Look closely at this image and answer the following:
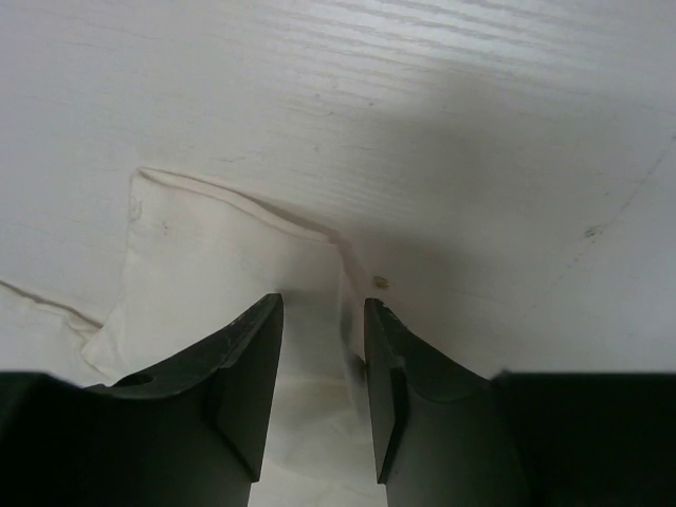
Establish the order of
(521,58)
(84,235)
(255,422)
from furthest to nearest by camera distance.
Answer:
(84,235), (521,58), (255,422)

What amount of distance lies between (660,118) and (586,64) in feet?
0.09

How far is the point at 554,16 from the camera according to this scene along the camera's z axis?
0.12 metres

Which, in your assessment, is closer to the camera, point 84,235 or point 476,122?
point 476,122

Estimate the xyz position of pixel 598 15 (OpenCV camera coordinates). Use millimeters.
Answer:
(72, -66, 114)

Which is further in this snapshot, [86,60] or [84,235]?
[84,235]

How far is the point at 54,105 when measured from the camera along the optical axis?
0.16 meters

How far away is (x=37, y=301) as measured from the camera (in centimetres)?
20.7

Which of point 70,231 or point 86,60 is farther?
point 70,231

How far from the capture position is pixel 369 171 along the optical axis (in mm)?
145

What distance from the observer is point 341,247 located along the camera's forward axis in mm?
158

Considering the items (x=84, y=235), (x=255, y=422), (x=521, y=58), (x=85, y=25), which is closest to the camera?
(x=255, y=422)

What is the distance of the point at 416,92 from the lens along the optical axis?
0.434ft

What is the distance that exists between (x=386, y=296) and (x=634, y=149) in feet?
0.31

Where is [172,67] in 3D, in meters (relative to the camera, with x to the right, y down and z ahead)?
(-0.059, -0.066, 0.147)

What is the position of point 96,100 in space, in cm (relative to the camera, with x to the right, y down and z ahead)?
(-9.2, -5.9, 15.8)

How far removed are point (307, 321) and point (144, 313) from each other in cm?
8.0

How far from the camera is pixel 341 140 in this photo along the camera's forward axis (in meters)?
0.14

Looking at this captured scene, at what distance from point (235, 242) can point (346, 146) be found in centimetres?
6.0

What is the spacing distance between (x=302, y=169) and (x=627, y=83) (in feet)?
0.34

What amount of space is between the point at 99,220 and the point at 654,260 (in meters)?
0.21

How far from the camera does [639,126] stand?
0.12 m

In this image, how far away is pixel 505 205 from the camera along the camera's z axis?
13.9 centimetres
